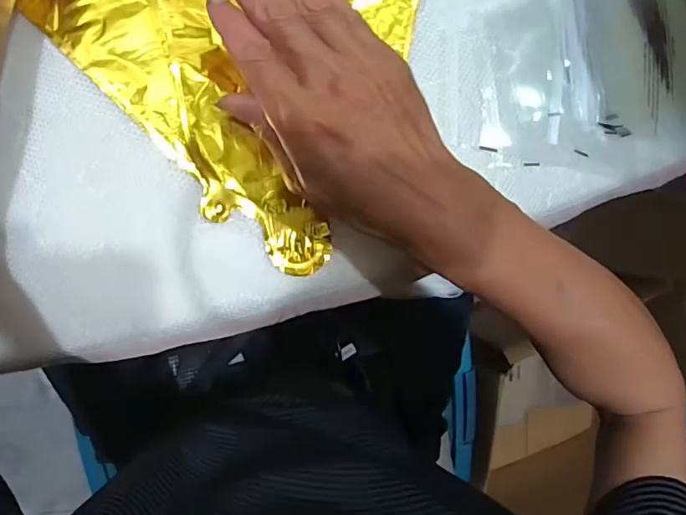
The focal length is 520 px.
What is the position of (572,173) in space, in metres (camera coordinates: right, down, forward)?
(0.180, -0.058, 0.366)

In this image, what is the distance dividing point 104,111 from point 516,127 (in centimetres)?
28.1

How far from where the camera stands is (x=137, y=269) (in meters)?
0.303

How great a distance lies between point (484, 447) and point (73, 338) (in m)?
0.625

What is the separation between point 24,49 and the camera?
0.269 metres

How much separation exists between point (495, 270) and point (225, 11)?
199 millimetres

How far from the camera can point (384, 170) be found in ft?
0.807

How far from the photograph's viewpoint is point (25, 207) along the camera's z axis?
0.281m

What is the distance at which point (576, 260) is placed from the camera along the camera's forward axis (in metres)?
0.287

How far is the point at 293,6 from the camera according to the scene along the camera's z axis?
23.7cm

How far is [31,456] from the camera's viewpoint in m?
0.994

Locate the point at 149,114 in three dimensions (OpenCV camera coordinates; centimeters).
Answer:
(-11.7, -8.8, 29.1)

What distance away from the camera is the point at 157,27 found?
28.6 centimetres

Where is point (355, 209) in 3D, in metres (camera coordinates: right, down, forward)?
(0.006, -0.024, 0.258)

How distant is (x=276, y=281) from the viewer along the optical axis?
0.324 m
